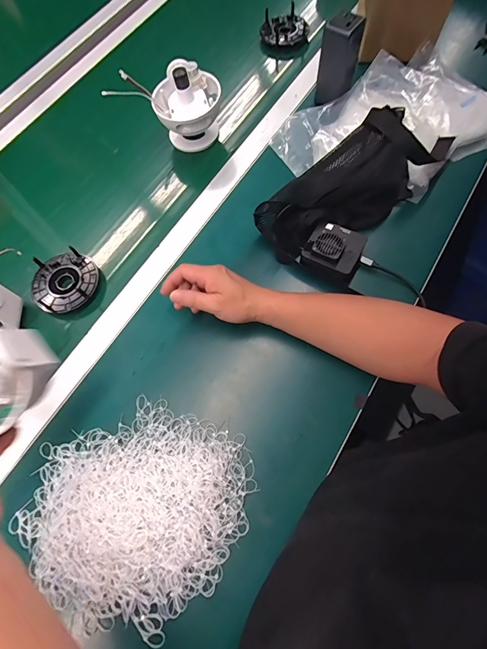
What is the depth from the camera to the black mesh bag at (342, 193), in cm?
52.6
